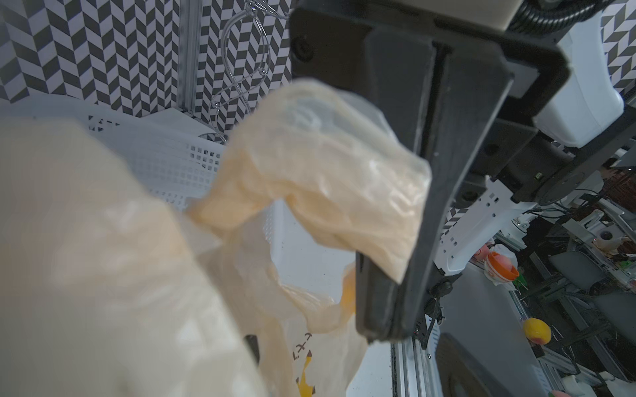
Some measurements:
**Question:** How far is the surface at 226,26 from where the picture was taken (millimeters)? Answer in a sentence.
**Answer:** The estimated depth of the surface at 226,26 from the camera is 545 millimeters.

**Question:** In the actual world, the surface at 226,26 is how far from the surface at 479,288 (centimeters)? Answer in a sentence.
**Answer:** From the surface at 226,26 to the surface at 479,288 it is 96 centimeters.

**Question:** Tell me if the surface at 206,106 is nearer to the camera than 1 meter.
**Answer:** yep

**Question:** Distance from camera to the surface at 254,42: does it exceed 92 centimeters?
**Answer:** nope

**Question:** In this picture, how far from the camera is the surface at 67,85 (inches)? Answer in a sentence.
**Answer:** The depth of the surface at 67,85 is 15 inches.

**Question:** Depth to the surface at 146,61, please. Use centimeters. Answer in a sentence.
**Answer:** The distance between the lens and the surface at 146,61 is 49 centimeters.

